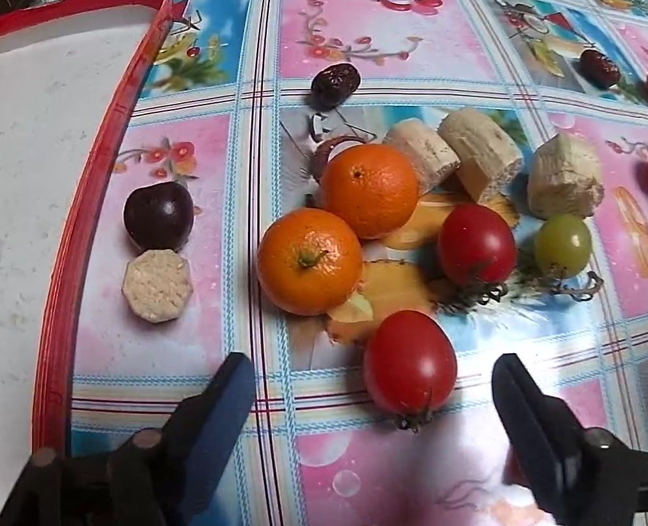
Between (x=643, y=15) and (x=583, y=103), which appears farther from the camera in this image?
(x=643, y=15)

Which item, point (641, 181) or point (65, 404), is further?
point (641, 181)

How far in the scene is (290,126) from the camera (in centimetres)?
17.6

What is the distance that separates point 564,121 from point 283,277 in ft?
0.59

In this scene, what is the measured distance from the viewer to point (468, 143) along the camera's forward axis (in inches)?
5.70

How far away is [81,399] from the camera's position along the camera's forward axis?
0.13 meters

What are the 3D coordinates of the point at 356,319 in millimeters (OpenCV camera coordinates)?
(11, 20, 142)

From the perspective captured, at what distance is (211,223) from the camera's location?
6.16 inches

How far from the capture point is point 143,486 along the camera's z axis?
0.203ft

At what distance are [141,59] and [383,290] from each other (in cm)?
16.2

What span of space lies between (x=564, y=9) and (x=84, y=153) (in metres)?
0.36

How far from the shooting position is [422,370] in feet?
0.35

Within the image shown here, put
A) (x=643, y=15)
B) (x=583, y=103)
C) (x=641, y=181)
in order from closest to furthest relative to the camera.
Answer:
1. (x=641, y=181)
2. (x=583, y=103)
3. (x=643, y=15)

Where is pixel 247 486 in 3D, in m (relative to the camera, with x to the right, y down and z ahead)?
(-0.028, 0.076, 0.119)

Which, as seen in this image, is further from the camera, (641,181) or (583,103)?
(583,103)

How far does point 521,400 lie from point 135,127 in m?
0.20

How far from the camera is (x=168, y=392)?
0.13 meters

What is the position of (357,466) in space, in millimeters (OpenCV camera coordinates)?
(10, 69, 122)

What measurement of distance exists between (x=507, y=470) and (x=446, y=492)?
0.079 ft

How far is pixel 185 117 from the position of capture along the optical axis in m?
0.18

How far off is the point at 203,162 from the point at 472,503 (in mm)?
174

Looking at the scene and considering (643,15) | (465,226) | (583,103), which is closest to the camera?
(465,226)

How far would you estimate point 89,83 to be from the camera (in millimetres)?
186
